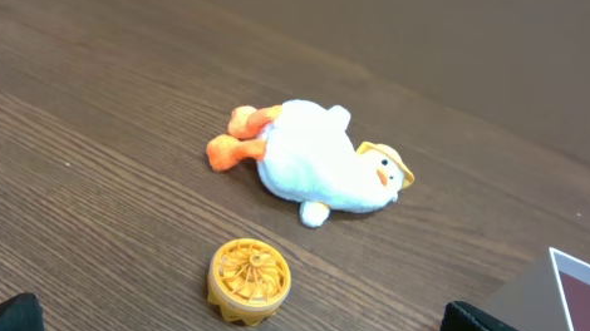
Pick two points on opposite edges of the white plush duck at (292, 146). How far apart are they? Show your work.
Actual size ≈ 15.1 cm
Edge pixels: (234, 111), (386, 204)
Size in the image = sqrt((386 - 234)^2 + (204 - 111)^2) = 178 px
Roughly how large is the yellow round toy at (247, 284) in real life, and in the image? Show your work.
Actual size ≈ 5.2 cm
Edge pixels: (239, 320), (259, 241)
Size in the image = sqrt((259 - 239)^2 + (320 - 241)^2) = 81 px
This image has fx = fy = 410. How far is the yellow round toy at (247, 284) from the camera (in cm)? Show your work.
Depth = focal length * actual size / size in the image = 410 * 5.2 / 81 = 26.3 cm
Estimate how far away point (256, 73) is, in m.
0.50
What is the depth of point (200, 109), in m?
0.41
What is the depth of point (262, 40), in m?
0.57
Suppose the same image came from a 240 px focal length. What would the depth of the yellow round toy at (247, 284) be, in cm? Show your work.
Depth = focal length * actual size / size in the image = 240 * 5.2 / 81 = 15.4 cm
